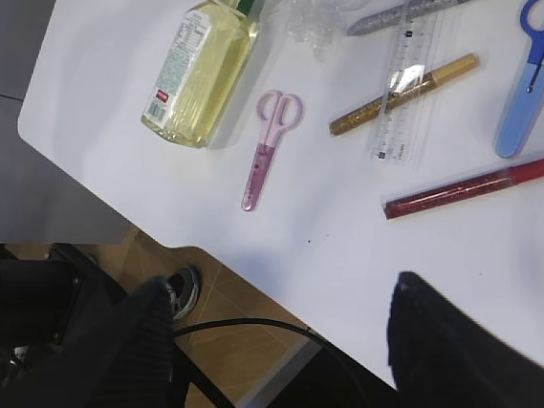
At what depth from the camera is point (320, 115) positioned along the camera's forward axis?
1.433 ft

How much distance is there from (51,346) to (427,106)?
0.510 metres

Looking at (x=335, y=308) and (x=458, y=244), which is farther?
(x=335, y=308)

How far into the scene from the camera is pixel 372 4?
41.3 centimetres

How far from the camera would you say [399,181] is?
0.387m

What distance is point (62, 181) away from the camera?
1.309m

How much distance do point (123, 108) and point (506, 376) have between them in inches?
23.79

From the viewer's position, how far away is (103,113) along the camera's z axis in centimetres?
63.7

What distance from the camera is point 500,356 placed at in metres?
0.080

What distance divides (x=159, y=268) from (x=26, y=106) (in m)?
0.920

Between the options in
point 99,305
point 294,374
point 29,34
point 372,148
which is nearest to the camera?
point 372,148

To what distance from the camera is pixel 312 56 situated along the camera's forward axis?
447 millimetres

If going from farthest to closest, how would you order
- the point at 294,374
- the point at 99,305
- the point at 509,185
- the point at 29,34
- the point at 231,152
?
the point at 29,34 → the point at 294,374 → the point at 99,305 → the point at 231,152 → the point at 509,185

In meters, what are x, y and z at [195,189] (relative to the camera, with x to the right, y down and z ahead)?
(-0.085, -0.016, 0.525)

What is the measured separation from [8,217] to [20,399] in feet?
4.339

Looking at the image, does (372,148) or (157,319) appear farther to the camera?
(372,148)

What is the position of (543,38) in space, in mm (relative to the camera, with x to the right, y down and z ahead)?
(193, -118, 329)

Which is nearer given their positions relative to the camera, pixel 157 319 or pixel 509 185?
pixel 157 319

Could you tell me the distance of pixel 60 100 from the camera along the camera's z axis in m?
0.702

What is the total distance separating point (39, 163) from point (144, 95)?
0.778 metres

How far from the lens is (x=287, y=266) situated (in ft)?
1.464

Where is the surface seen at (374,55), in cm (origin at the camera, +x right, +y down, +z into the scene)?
(9.0, -13.1, 40.9)

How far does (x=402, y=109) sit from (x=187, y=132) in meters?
0.219
